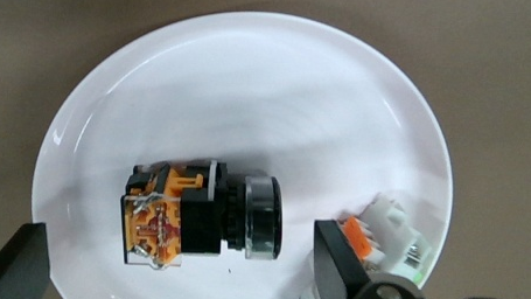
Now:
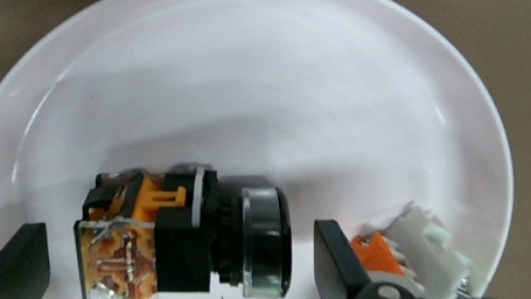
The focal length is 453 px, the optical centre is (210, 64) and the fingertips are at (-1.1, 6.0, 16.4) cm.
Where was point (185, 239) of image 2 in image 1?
[202, 210]
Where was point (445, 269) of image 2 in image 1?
[399, 239]
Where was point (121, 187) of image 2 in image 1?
[153, 174]
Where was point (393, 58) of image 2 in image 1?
[362, 81]
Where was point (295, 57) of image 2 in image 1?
[288, 78]
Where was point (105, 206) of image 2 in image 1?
[142, 186]
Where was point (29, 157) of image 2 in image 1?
[84, 151]
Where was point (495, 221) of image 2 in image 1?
[441, 206]
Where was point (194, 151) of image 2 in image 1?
[209, 147]
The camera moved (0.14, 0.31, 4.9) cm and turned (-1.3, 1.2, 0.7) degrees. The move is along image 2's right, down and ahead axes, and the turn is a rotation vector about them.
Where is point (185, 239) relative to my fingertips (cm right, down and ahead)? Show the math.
Same point in image 1: (202, 210)
Lens distortion: small
Corrected for the turn = (202, 210) rotated by (1.3, -1.2, -0.7) degrees = (194, 199)
Shift in y = 199 − 239 = -40 px
Pixels from centre = 199 − 64 = 135 px
Depth = (focal length × move down − pixels from centre × move ahead) / shift = (453 × 0.31 − 135 × 4.9) / (-40) = (140.43 − 661.5) / (-40) = -521.07 / (-40) = 13.0 cm
Right of the camera = (x − centre x) × depth / focal length = (185 − 210) × 13.0 / 453 = -0.7 cm
Down from the camera = (y − centre y) × depth / focal length = (239 − 64) × 13.0 / 453 = 5.0 cm
Offset = (right, down, depth) − fingertips = (-0.7, 5.0, 13.0) − (-1.1, 6.0, 16.4) = (0.4, -1.0, -3.4) cm
Between the fingers? maybe
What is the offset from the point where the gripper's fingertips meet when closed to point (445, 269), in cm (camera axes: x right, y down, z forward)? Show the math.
Same point in image 1: (399, 239)
Lens distortion: small
Corrected for the turn = (399, 239) rotated by (1.3, -1.2, -0.7) degrees = (388, 224)
Shift in x = 388 − 445 = -57 px
Pixels from centre = 388 − 210 = 178 px
Depth = (focal length × move right − pixels from centre × move ahead) / shift = (453 × 0.14 − 178 × 4.9) / (-57) = (63.42 − 872.2) / (-57) = -808.78 / (-57) = 14.2 cm
Right of the camera ≈ 7.5 cm
Down from the camera ≈ 6.5 cm
Offset = (right, down, depth) − fingertips = (7.5, 6.5, 14.2) − (-1.1, 6.0, 16.4) = (8.6, 0.5, -2.2) cm
Between the fingers? no
